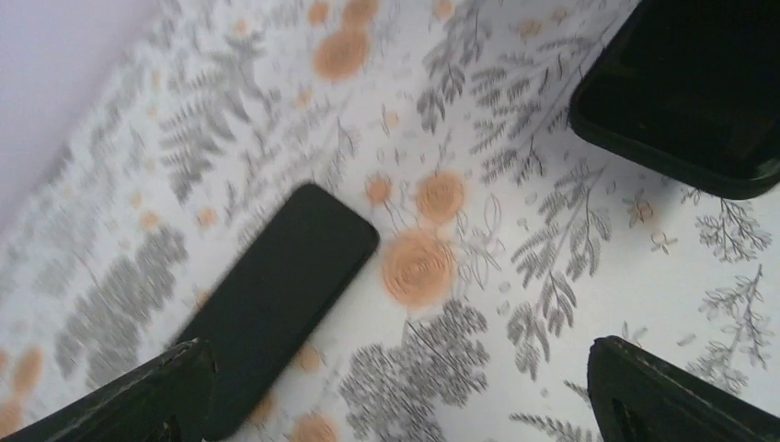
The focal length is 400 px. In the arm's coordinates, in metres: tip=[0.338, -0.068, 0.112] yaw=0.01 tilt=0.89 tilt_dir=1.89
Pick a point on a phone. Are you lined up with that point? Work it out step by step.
Phone: pixel (271, 299)
Going straight down, the gripper lands at: (479, 373)
Gap right in the image ≈ -0.115 m
Gap up in the image ≈ 0.043 m
Image right, in the arm's axes = (cos(yaw), sin(yaw)) = (cos(0.01), sin(0.01)) = (1.000, 0.010)
Image up, in the arm's axes = (-sin(yaw), cos(yaw)) = (-0.010, 1.000)
Move = gap right × image right + gap up × image up = -0.115 × (1.000, 0.010) + 0.043 × (-0.010, 1.000) = (-0.115, 0.042) m
Target = tip + move = (0.338, -0.068) + (-0.115, 0.042) = (0.223, -0.026) m
Length of the move = √((-0.115)² + 0.042²) = 0.122 m
Lined up (within 0.02 m)? 0.122 ≥ 0.02, so no
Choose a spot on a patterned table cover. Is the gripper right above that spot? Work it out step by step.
Patterned table cover: pixel (388, 98)
Going straight down, the gripper lands at: (479, 373)
Gap right in the image ≈ -0.043 m
Gap up in the image ≈ 0.169 m
Image right, in the arm's axes = (cos(yaw), sin(yaw)) = (cos(0.01), sin(0.01)) = (1.000, 0.010)
Image up, in the arm's axes = (-sin(yaw), cos(yaw)) = (-0.010, 1.000)
Move = gap right × image right + gap up × image up = -0.043 × (1.000, 0.010) + 0.169 × (-0.010, 1.000) = (-0.045, 0.169) m
Target = tip + move = (0.338, -0.068) + (-0.045, 0.169) = (0.293, 0.101) m
Length of the move = √((-0.045)² + 0.169²) = 0.175 m
Lined up (within 0.02 m)? 0.175 ≥ 0.02, so no
